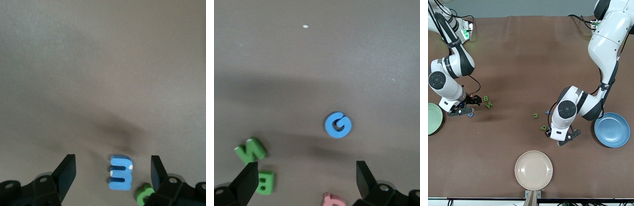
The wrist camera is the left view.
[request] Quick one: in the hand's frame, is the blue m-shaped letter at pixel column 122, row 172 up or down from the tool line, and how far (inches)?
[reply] down: 0.4 inches
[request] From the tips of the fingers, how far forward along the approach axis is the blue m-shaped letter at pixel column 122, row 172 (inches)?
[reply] approx. 0.4 inches
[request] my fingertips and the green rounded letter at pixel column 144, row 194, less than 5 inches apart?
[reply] yes
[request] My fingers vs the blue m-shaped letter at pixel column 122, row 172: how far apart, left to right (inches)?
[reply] right: 0.4 inches
